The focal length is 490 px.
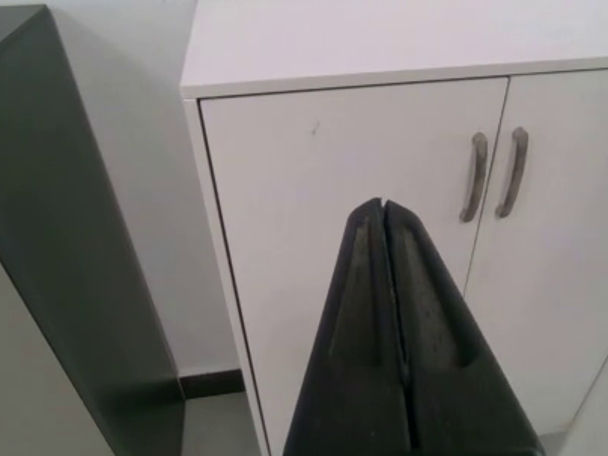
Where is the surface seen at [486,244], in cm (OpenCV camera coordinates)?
(22.9, 2.1, 59.7)

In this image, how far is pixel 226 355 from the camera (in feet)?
3.449

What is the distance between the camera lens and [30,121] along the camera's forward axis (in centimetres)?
55.7

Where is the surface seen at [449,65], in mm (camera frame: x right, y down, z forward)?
(134, -150, 446)

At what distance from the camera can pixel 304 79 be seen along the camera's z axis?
0.436 meters

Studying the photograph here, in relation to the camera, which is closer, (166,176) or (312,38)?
(312,38)

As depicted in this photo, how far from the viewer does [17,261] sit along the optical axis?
50.2 centimetres

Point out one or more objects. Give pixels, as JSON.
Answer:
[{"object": "cabinet", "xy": [357, 196]}]

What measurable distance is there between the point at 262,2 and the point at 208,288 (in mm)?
513

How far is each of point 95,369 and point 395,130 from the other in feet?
1.600

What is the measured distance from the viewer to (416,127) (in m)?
0.460

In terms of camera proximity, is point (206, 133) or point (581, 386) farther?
point (581, 386)

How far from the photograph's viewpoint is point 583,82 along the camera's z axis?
0.471m

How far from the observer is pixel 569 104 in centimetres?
48.6

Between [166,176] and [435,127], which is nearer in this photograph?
[435,127]

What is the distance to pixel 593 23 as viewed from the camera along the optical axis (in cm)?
53.1

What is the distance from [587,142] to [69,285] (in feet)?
2.043

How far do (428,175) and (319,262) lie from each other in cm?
16.5
